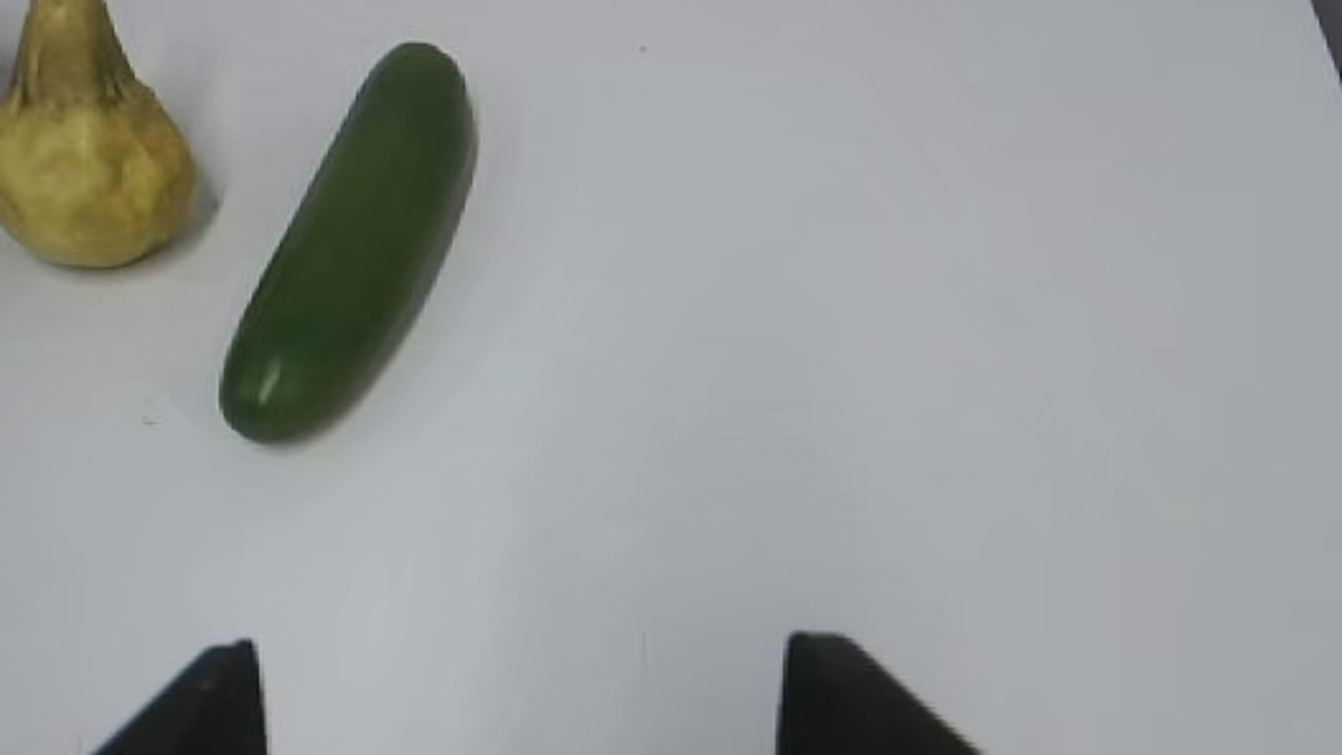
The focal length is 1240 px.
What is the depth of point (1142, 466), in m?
0.394
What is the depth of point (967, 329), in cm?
42.7
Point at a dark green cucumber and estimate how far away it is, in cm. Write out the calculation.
Pixel: (362, 250)
Edges: (295, 218), (426, 286)
Size in pixels = √((426 − 295)² + (286 − 218)²) = 148 px
Real size ≈ 4.9 cm
Depth = focal length × real size / size in pixels = 1240 × 4.9 / 148 = 41.1 cm
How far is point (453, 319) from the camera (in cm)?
43.3
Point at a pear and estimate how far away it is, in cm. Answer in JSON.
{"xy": [85, 156], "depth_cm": 40.0}
